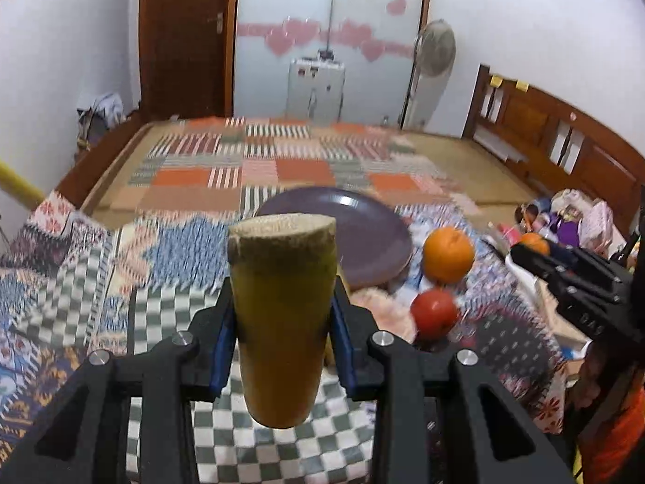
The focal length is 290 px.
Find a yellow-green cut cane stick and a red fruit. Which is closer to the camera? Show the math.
Yellow-green cut cane stick: at (284, 322), depth ≈ 8.7 cm
Red fruit: at (435, 312), depth ≈ 21.5 cm
Comparison: 8.7 < 21.5
Closer: yellow-green cut cane stick
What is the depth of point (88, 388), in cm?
5.1
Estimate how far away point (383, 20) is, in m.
1.765
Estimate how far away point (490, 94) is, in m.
1.273
